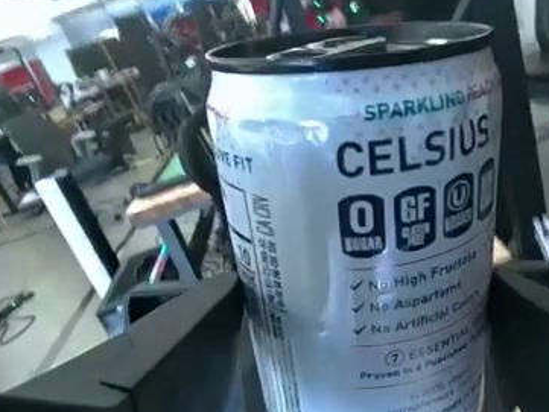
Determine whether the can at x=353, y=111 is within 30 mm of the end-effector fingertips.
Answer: no
